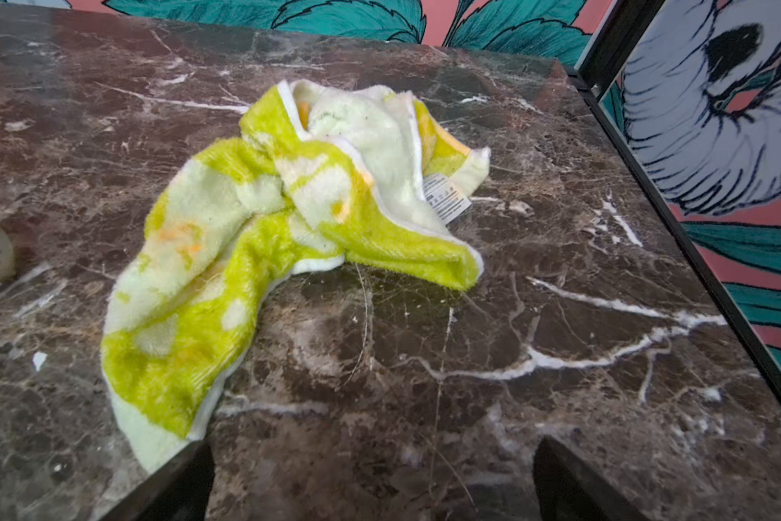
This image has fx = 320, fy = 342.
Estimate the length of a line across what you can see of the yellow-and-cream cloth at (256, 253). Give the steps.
Actual size: about 23.2 cm
Edge pixels: (102, 343), (454, 139)
Apparent size = sqrt((454 - 102)^2 + (343 - 139)^2) = 407 px
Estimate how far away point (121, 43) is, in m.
0.286
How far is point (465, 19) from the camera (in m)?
0.353
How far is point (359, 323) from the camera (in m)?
0.167
